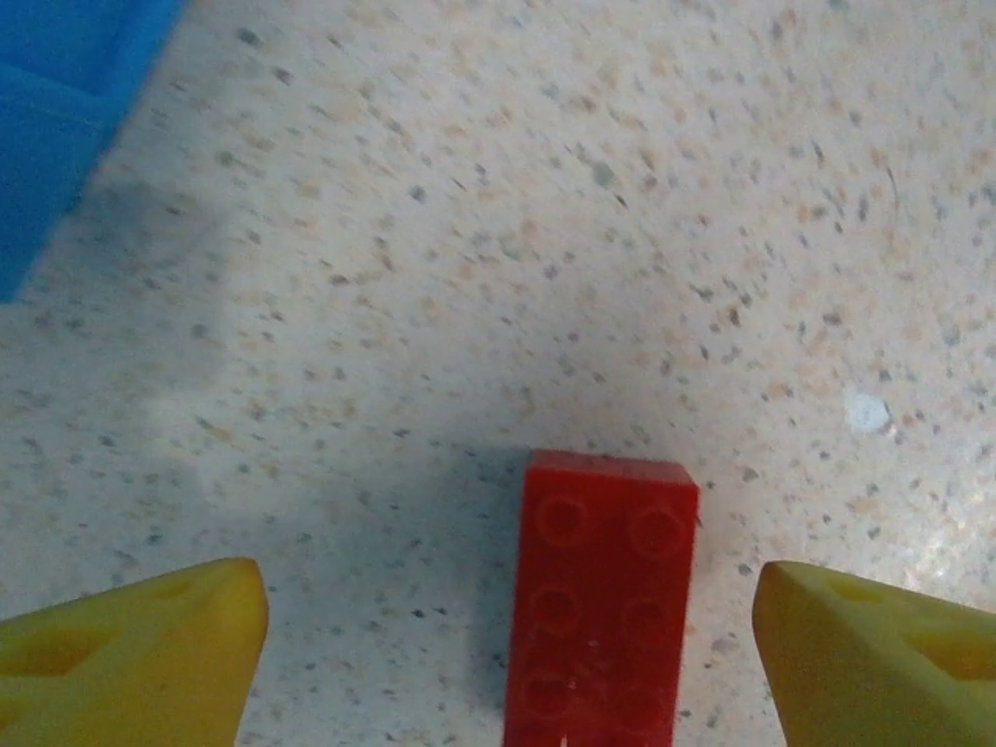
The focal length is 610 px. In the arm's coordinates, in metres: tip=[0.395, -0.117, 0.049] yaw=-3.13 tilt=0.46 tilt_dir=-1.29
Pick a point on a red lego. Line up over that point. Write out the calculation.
Red lego: pixel (607, 537)
Where the gripper would land: (519, 557)
Gap right in the image ≈ 0.016 m
Gap up in the image ≈ 0.005 m
Image right, in the arm's axes = (cos(yaw), sin(yaw)) = (cos(-3.13), sin(-3.13)) = (-1.000, -0.012)
Image up, in the arm's axes = (-sin(yaw), cos(yaw)) = (0.012, -1.000)
Move = gap right × image right + gap up × image up = 0.016 × (-1.000, -0.012) + 0.005 × (0.012, -1.000) = (-0.016, -0.005) m
New position = tip + move = (0.395, -0.117) + (-0.016, -0.005) = (0.379, -0.122) m
Distance to move = √((-0.016)² + (-0.005)²) = 0.017 m
Lined up already (within 0.02 m)? 0.017 < 0.02, so yes
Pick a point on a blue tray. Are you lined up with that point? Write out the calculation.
Blue tray: pixel (78, 58)
Where the gripper would land: (519, 557)
Gap right in the image ≈ -0.074 m
Gap up in the image ≈ 0.088 m
Image right, in the arm's axes = (cos(yaw), sin(yaw)) = (cos(-3.13), sin(-3.13)) = (-1.000, -0.012)
Image up, in the arm's axes = (-sin(yaw), cos(yaw)) = (0.012, -1.000)
Move = gap right × image right + gap up × image up = -0.074 × (-1.000, -0.012) + 0.088 × (0.012, -1.000) = (0.075, -0.087) m
New position = tip + move = (0.395, -0.117) + (0.075, -0.087) = (0.470, -0.204) m
Distance to move = √(0.075² + (-0.087)²) = 0.115 m
Lined up (within 0.02 m)? 0.115 ≥ 0.02, so no
